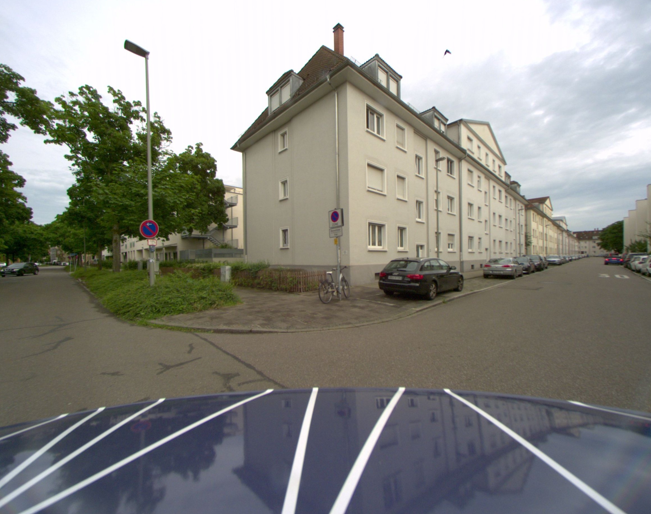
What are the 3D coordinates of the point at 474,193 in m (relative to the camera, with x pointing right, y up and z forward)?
(13.80, 5.88, 24.46)

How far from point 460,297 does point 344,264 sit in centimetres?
501

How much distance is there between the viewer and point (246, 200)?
19.3 metres

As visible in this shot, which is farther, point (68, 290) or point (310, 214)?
point (68, 290)

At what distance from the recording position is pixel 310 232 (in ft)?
46.4

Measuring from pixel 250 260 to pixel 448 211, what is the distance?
16002 mm

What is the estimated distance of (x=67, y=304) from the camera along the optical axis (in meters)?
9.81

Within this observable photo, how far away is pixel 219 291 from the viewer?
8.61 meters

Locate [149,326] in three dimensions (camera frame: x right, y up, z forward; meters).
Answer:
(-4.51, -1.77, 6.34)

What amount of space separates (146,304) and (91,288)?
10037 mm

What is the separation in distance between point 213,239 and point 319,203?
894 inches

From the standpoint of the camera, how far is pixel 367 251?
13133 millimetres

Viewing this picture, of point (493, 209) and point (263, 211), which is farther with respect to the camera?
point (493, 209)

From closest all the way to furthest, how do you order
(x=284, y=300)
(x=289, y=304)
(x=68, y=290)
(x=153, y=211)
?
(x=289, y=304), (x=284, y=300), (x=153, y=211), (x=68, y=290)

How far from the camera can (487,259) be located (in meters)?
28.5

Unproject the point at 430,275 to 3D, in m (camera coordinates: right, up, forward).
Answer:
(3.52, -0.63, 8.76)

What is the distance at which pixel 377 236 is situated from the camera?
14.2m

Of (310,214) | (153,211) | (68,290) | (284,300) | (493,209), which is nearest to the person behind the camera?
(284,300)

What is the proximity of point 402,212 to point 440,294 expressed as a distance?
299 inches

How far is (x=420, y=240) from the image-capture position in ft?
57.5

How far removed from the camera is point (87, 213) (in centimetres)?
2407

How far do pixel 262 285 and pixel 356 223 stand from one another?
17.5 ft

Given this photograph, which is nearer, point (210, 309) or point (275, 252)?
point (210, 309)
